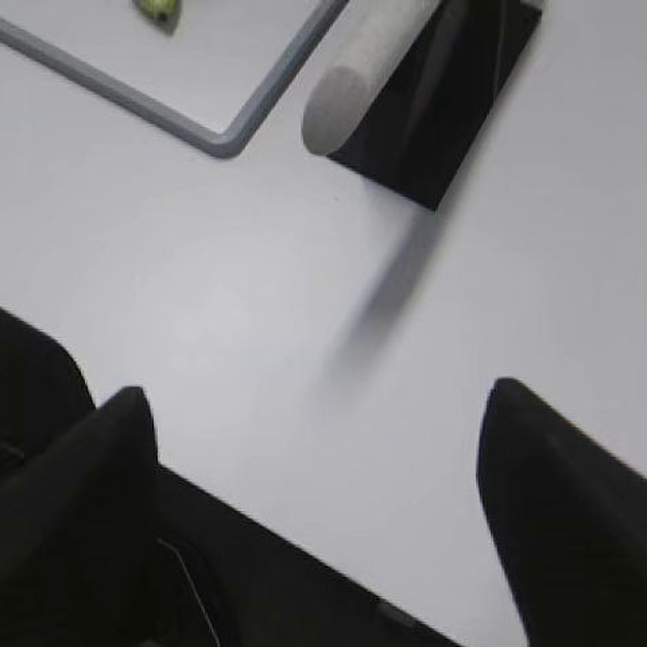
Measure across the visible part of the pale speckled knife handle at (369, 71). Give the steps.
True span ≈ 1.7 cm
Endpoints: (341, 52), (385, 83)
Apparent span = √((385 - 341)² + (83 - 52)²) = 54 px
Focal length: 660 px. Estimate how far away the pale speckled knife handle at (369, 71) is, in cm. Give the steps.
Depth = focal length × true span / apparent span = 660 × 1.7 / 54 = 20.8 cm
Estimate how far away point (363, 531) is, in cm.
30.0
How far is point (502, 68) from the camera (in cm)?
39.0
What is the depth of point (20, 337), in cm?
32.2
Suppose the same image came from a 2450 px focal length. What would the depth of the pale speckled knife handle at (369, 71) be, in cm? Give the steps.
Depth = focal length × true span / apparent span = 2450 × 1.7 / 54 = 77.1 cm
